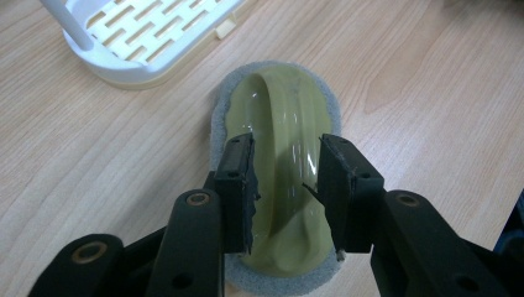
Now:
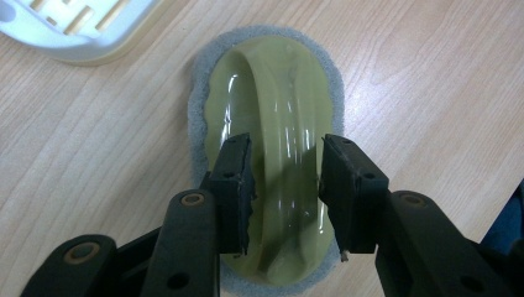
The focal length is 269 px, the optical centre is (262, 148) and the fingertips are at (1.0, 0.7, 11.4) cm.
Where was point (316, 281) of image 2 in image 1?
[322, 283]
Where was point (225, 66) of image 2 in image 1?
[244, 87]
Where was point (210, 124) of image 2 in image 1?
[229, 132]
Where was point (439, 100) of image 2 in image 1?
[426, 128]
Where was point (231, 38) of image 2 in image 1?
[249, 69]
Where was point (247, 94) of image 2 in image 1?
[262, 111]
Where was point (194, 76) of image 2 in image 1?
[218, 95]
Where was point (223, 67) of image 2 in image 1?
[242, 88]
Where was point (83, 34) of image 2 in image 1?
[137, 61]
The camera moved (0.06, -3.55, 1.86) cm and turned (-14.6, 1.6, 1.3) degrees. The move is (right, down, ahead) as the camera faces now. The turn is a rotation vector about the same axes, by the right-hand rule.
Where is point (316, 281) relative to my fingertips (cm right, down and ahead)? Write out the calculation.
Match in image 1: (322, 283)
Lens distortion: small
Corrected for the turn = (322, 283) rotated by (14.6, -1.6, -1.3) degrees = (311, 204)
Disparity in y = 204 - 281 = -77 px
Pixels from centre = 204 - 148 = 56 px
Depth = (focal length * move down - pixels from centre * move ahead) / disparity = (269 * (-3.55) - 56 * 1.86) / (-77) = (-954.95 - 104.16) / (-77) = -1059.11 / (-77) = 13.8 cm
Right of the camera = (x - centre x) * depth / focal length = (316 - 262) * 13.8 / 269 = 2.8 cm
Down from the camera = (y - centre y) * depth / focal length = (281 - 148) * 13.8 / 269 = 6.8 cm
From the fingertips = (right, down, depth) - fingertips = (2.8, 6.8, 13.8) - (1.0, 0.7, 11.4) = (1.8, 6.1, 2.4) cm
Between the fingers? no
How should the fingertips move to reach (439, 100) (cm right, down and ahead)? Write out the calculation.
Match in image 1: (426, 128)
Lens distortion: small
Corrected for the turn = (426, 128) rotated by (14.6, -1.6, -1.3) degrees = (423, 53)
Disparity in y = 53 - 100 = -47 px
Pixels from centre = 53 - 148 = -95 px
Depth = (focal length * move down - pixels from centre * move ahead) / disparity = (269 * (-3.55) - (-95) * 1.86) / (-47) = (-954.95 - (-176.7)) / (-47) = -778.25 / (-47) = 16.6 cm
Right of the camera = (x - centre x) * depth / focal length = (439 - 262) * 16.6 / 269 = 10.9 cm
Down from the camera = (y - centre y) * depth / focal length = (100 - 148) * 16.6 / 269 = -3.0 cm
From the fingertips = (right, down, depth) - fingertips = (10.9, -3.0, 16.6) - (1.0, 0.7, 11.4) = (9.9, -3.7, 5.2) cm
Between the fingers? no
